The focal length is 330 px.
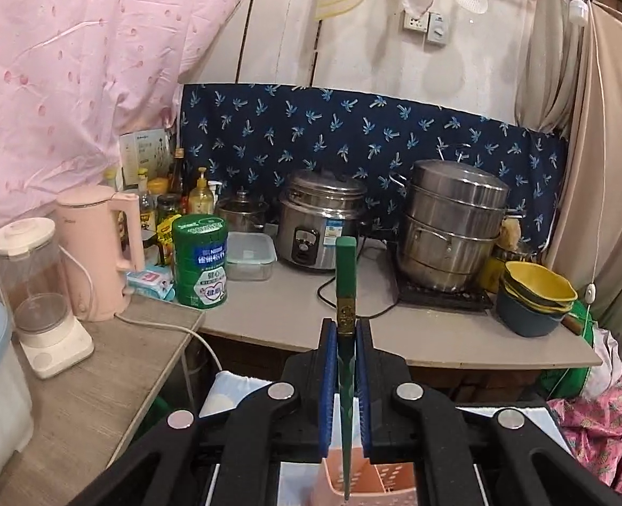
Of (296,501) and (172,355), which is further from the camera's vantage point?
(172,355)

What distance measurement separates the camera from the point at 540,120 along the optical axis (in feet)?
3.071

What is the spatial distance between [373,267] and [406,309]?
239 mm

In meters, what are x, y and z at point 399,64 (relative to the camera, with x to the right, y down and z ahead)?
(0.307, -0.684, 1.021)

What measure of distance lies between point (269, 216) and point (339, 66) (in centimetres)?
60.4

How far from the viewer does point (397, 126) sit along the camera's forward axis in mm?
1004

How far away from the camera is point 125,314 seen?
0.599 metres

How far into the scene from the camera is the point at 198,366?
831 mm

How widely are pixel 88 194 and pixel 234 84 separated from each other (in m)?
0.703

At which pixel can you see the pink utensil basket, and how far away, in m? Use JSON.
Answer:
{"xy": [372, 504], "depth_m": 0.270}

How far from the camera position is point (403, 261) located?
883 millimetres

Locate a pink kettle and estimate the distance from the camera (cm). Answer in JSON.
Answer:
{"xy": [97, 251], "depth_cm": 52.0}

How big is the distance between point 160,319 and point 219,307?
0.154 metres

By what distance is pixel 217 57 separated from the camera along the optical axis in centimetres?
106.7

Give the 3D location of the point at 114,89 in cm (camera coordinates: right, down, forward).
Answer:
(-56.3, -44.3, 71.5)

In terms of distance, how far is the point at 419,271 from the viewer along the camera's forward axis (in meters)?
0.839

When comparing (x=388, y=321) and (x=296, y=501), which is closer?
(x=296, y=501)

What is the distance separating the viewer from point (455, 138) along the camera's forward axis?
99.2cm

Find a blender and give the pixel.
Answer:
(36, 291)

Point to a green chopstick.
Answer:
(345, 291)

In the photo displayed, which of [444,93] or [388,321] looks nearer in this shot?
[388,321]
